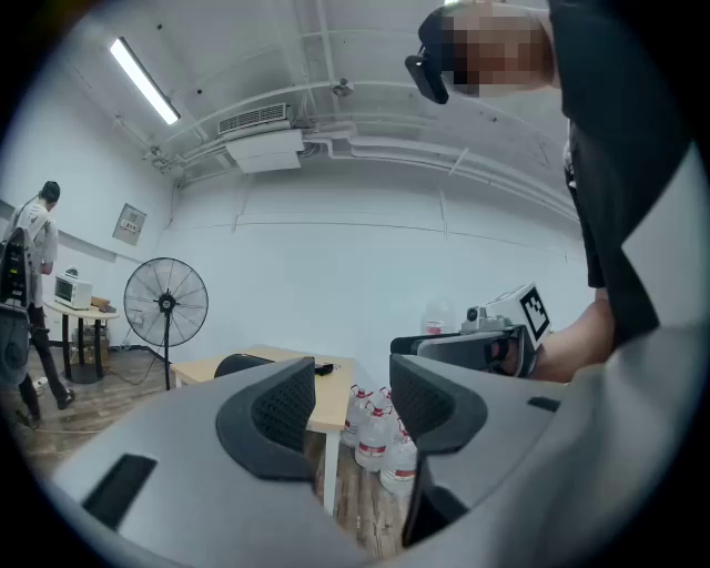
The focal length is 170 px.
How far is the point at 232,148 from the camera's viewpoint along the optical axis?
1481 mm

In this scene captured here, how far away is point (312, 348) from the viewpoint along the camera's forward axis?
1.638 m

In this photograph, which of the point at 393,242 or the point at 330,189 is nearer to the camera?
the point at 393,242

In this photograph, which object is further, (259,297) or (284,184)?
(284,184)

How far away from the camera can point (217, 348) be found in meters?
1.649

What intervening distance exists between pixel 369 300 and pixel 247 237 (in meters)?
1.718

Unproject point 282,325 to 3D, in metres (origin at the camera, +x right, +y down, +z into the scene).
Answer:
(-0.763, 0.500, 1.694)

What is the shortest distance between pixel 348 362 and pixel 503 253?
7.657 feet

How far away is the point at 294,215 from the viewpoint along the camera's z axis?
1956 millimetres

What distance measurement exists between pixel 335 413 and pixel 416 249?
170.4 cm

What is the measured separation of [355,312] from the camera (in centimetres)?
169.8

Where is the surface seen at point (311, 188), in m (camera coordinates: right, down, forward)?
(-0.558, -1.215, 2.035)

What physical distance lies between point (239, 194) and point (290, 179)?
80.1cm

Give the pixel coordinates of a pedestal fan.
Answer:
(166, 302)

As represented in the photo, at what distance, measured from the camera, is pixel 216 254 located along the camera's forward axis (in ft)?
6.247

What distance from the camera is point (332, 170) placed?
208.3 cm

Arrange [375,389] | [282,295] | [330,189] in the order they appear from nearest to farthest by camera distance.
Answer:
[375,389] < [282,295] < [330,189]

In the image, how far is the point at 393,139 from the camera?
1.389m
